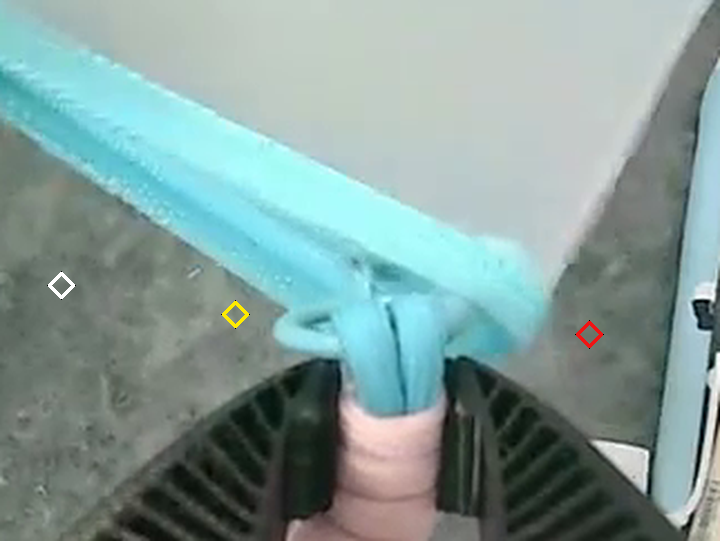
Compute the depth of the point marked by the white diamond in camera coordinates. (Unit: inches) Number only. 10.7
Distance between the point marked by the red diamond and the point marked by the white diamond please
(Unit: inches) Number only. 5.5
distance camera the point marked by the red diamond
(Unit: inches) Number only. 10.7
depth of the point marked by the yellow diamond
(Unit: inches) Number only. 10.7
